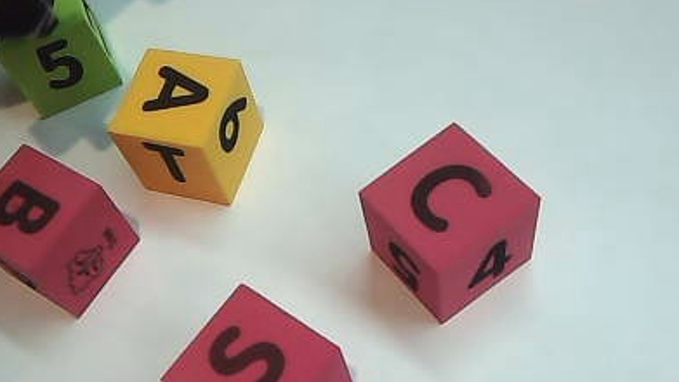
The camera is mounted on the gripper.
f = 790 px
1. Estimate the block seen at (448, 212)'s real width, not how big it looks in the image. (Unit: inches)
2.6
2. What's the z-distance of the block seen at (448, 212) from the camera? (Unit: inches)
12.2
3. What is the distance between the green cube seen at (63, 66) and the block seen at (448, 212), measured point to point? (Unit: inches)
9.1
